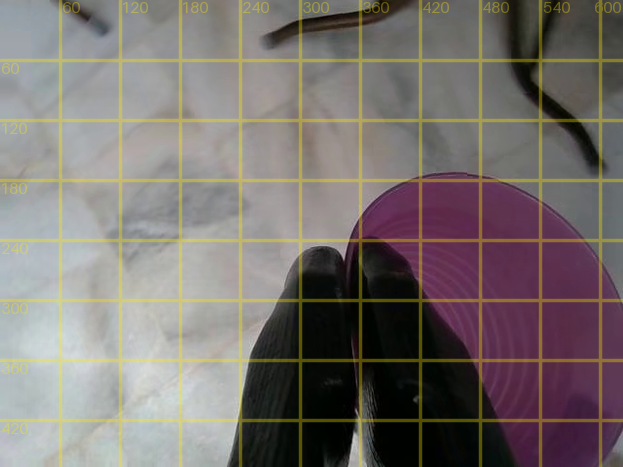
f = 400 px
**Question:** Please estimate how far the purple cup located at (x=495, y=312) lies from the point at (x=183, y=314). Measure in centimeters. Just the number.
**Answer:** 66.0

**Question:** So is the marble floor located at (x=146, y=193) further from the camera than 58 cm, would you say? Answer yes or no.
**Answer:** yes

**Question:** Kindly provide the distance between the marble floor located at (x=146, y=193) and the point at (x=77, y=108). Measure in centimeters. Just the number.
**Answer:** 25.0

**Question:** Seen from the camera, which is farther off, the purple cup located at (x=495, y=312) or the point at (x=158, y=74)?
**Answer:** point at (x=158, y=74)

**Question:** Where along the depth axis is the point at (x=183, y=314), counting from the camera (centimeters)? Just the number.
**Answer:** 70.8

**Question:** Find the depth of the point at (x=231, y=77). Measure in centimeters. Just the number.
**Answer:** 80.2

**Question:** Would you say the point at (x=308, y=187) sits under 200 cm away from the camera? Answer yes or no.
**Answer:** yes

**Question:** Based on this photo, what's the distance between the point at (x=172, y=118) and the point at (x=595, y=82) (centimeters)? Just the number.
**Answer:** 85.9

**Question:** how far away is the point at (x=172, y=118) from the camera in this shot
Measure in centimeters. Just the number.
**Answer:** 79.1

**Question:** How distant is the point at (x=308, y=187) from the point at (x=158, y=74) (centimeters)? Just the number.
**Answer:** 40.1

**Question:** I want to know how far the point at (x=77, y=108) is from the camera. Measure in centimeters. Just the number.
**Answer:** 80.7

